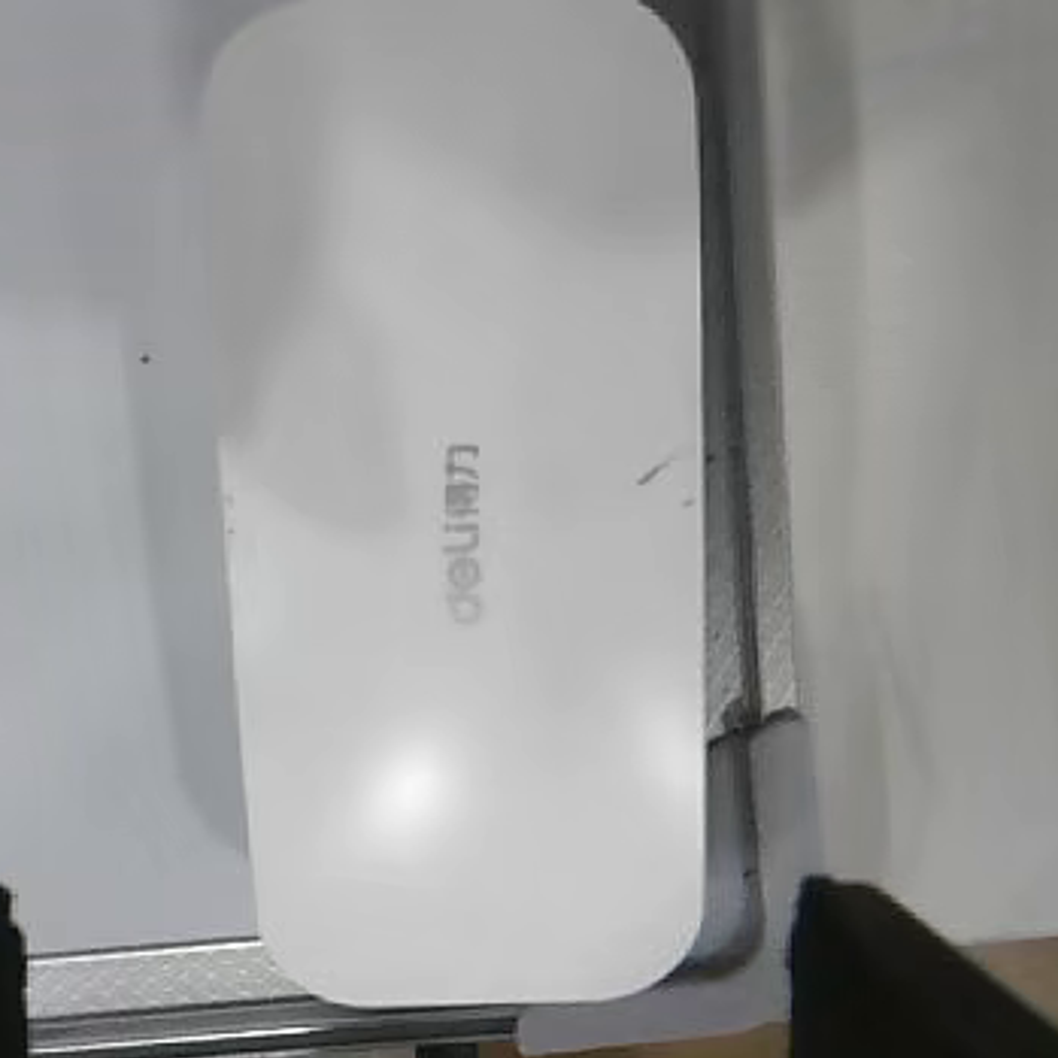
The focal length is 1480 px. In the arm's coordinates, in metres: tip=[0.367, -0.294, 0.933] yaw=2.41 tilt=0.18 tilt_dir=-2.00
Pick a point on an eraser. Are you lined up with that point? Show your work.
Eraser: at (456, 501)
Spot straight below the gripper: (419, 706)
Offset right in the image: about 0.004 m
Offset up in the image: about 0.028 m
Image right, in the arm's axes = (cos(yaw), sin(yaw)) = (cos(2.41), sin(2.41)) = (-0.744, 0.668)
Image up, in the arm's axes = (-sin(yaw), cos(yaw)) = (-0.668, -0.744)
Move = offset right * image right + offset up * image up = 0.004 * (-0.744, 0.668) + 0.028 * (-0.668, -0.744) = (-0.022, -0.018) m
Goal = tip + move = (0.367, -0.294) + (-0.022, -0.018) = (0.345, -0.312) m
Length of the move = sqrt((-0.022)^2 + (-0.018)^2) = 0.028 m
Lined up (within 0.02 m)? 0.028 >= 0.02, so no
